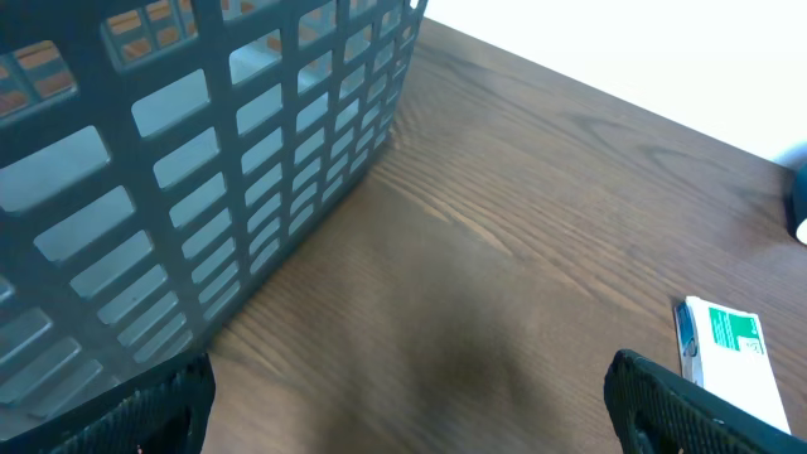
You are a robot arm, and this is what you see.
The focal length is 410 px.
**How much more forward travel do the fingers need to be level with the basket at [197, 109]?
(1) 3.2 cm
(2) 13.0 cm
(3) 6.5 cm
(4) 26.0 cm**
(3) 6.5 cm

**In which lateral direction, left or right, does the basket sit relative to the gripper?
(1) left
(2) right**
(1) left

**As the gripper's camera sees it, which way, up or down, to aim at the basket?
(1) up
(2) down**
(1) up

